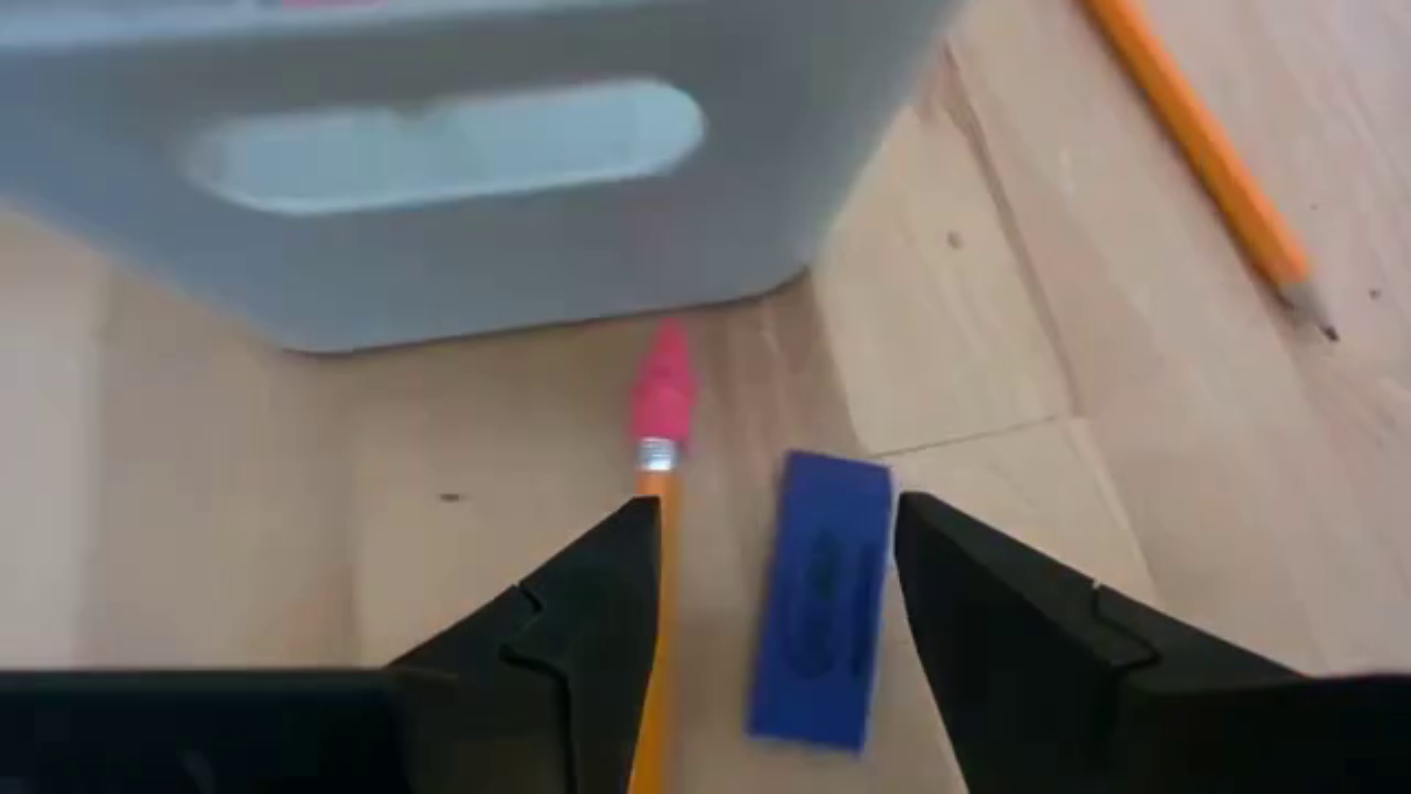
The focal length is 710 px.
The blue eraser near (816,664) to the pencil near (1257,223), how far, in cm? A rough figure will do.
Close to 14 centimetres.

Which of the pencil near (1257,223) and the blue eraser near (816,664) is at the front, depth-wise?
Looks like the blue eraser.

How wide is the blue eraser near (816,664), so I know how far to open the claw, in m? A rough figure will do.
Roughly 0.02 metres.

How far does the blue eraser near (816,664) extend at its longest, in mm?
It measures roughly 50 millimetres.

